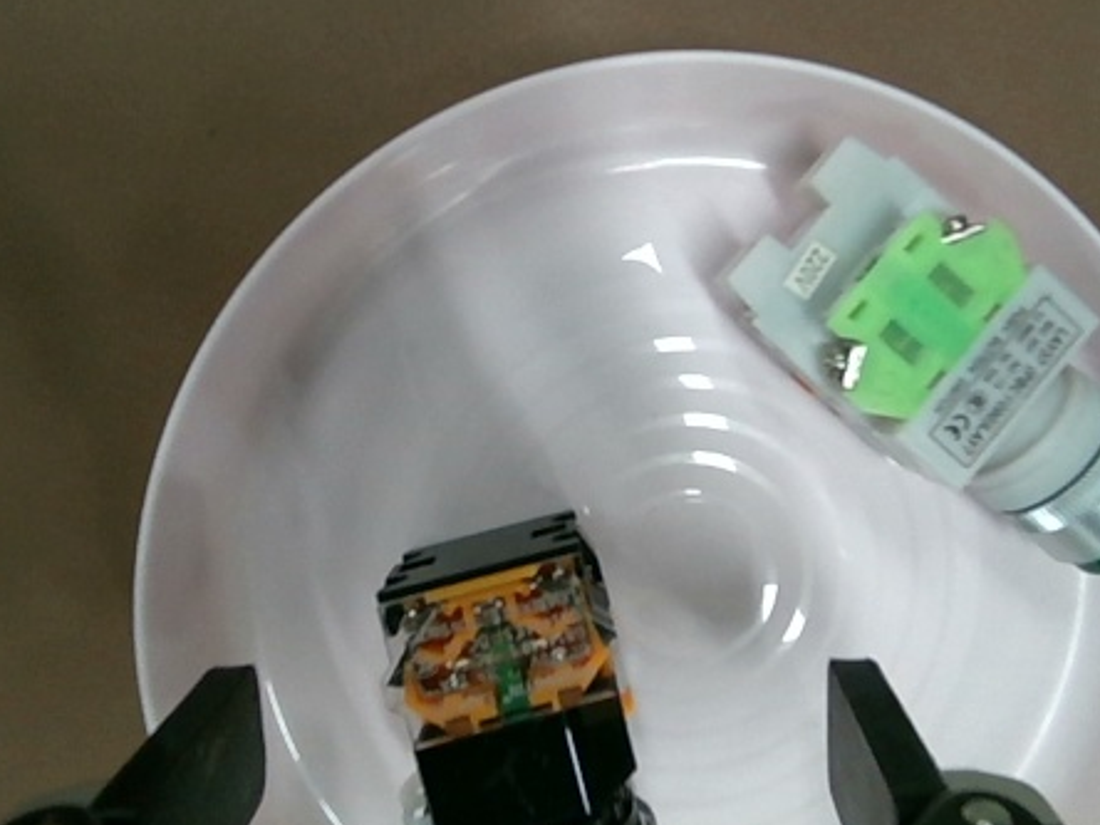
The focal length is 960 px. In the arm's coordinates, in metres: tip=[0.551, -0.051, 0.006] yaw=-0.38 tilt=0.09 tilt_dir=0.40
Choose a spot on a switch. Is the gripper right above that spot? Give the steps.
Switch: pixel (955, 357)
Spot straight below the gripper: (544, 680)
Offset right in the picture ≈ 0.064 m
Offset up in the picture ≈ 0.056 m
Picture right, in the arm's axes = (cos(yaw), sin(yaw)) = (cos(-0.38), sin(-0.38)) = (0.929, -0.371)
Picture up, in the arm's axes = (-sin(yaw), cos(yaw)) = (0.371, 0.929)
Move = offset right · picture right + offset up · picture up = 0.064 · (0.929, -0.371) + 0.056 · (0.371, 0.929) = (0.080, 0.028) m
New position = tip + move = (0.551, -0.051) + (0.080, 0.028) = (0.631, -0.023) m
Distance to move = √(0.080² + 0.028²) = 0.085 m
Lined up (within 0.02 m)? 0.085 ≥ 0.02, so no
